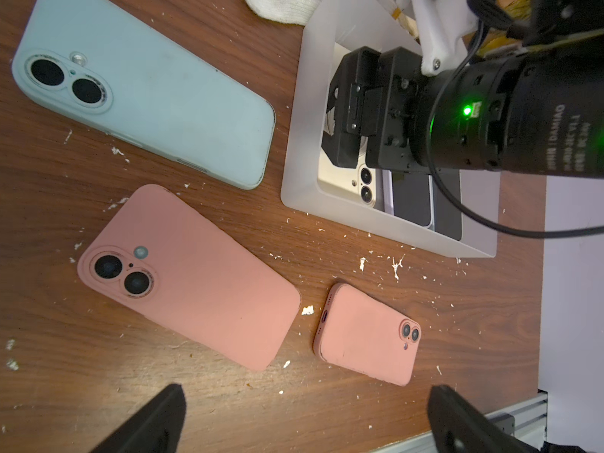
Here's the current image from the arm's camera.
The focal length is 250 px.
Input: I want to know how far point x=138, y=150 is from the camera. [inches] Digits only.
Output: 7.1
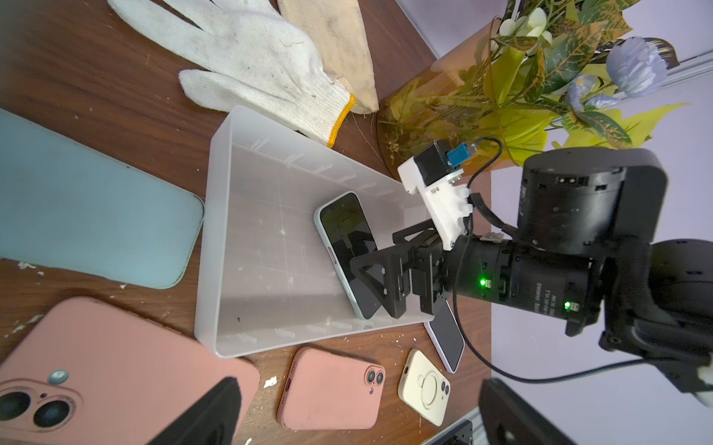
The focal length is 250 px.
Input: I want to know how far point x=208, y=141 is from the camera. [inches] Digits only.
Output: 8.9
